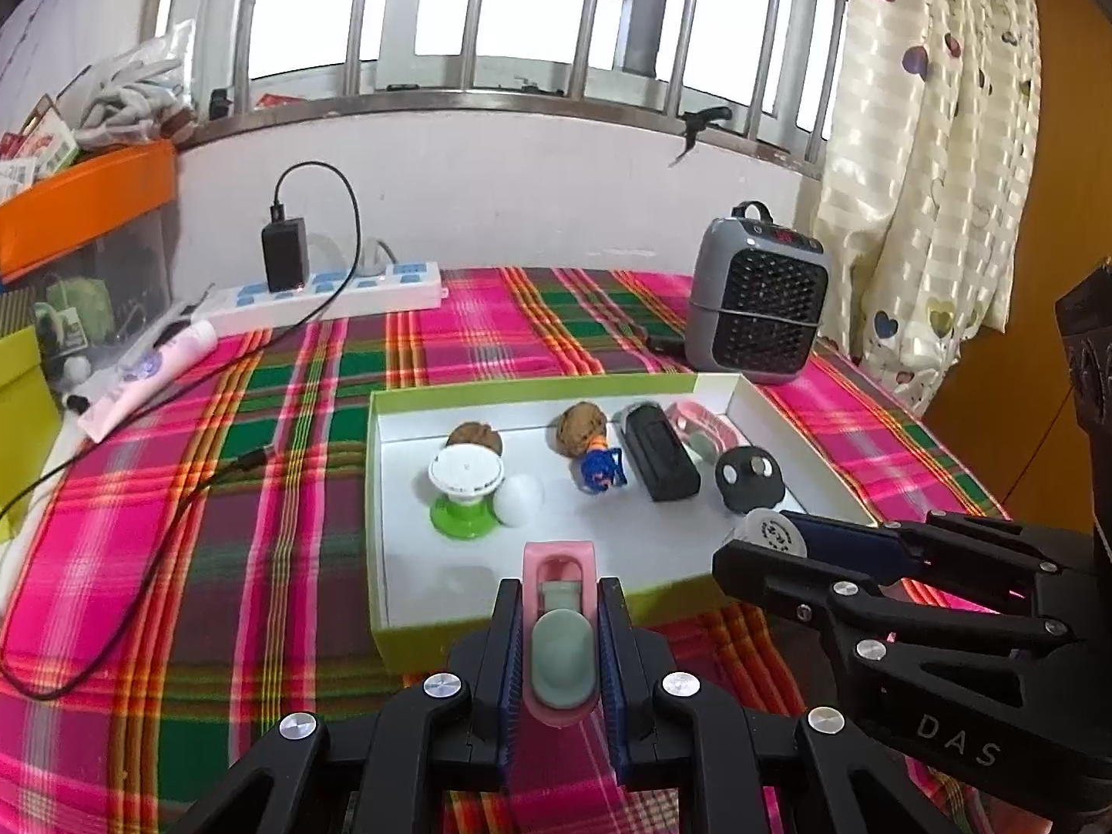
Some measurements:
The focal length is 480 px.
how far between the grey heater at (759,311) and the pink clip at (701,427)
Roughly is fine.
12 centimetres.
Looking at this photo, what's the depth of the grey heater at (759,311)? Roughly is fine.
32 centimetres.
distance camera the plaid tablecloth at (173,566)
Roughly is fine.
18 centimetres.
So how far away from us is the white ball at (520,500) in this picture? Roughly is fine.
21 centimetres.
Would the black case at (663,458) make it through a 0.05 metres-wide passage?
Yep.
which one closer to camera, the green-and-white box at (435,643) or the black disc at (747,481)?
The green-and-white box.
